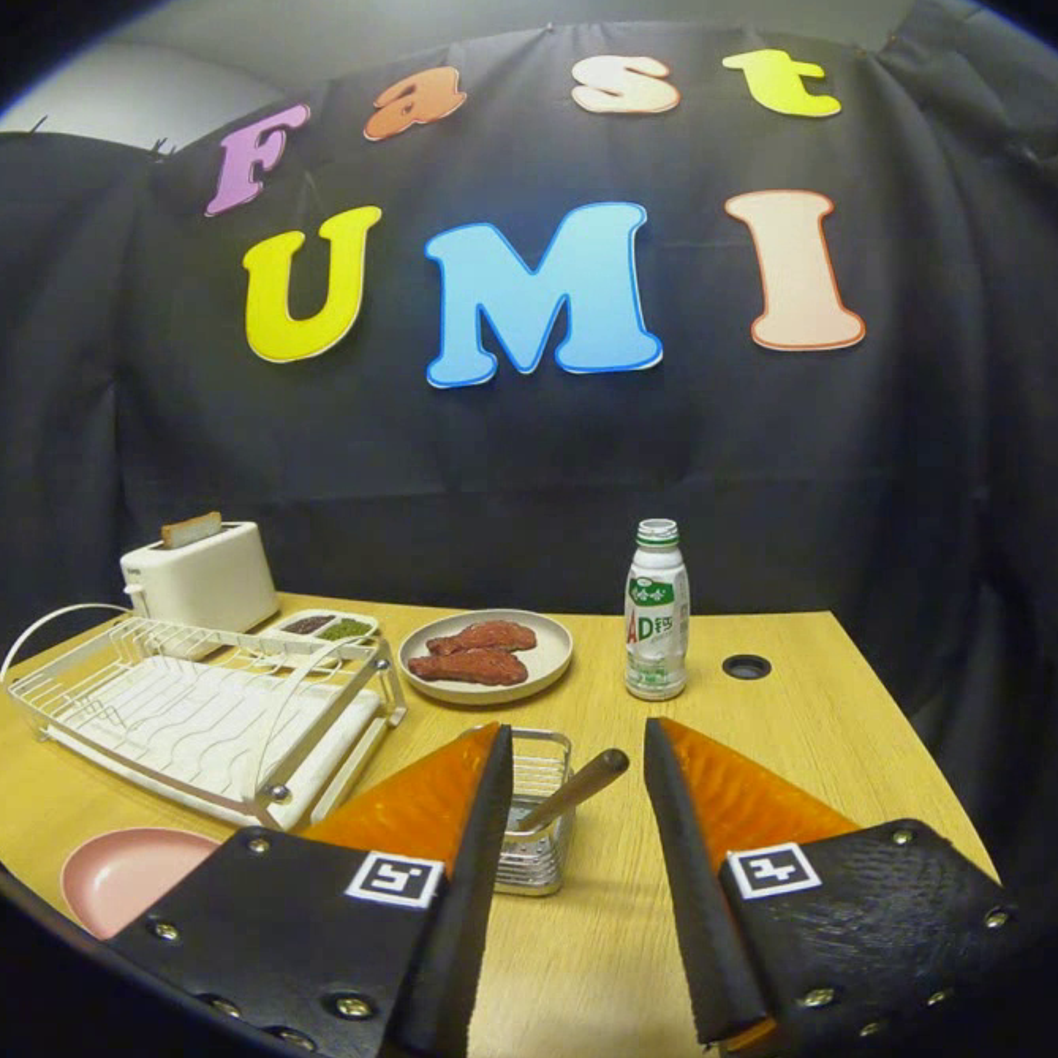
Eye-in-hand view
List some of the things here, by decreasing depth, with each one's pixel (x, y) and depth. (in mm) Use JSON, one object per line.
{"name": "colorful letter", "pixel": [275, 336], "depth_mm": 765}
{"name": "colorful letter", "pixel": [587, 266], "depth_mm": 664}
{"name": "brown fried chicken", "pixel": [495, 634], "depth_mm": 618}
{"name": "colorful letter", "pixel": [804, 310], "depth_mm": 614}
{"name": "white toaster", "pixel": [220, 581], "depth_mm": 600}
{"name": "round white plate", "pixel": [554, 650], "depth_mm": 595}
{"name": "brown fried chicken", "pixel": [484, 666], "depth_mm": 544}
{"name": "white and green bottle", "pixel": [657, 604], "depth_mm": 463}
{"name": "brown-handled utensil", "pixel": [608, 766], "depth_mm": 173}

